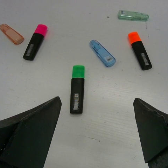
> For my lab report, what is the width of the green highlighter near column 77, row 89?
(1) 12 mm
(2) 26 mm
(2) 26 mm
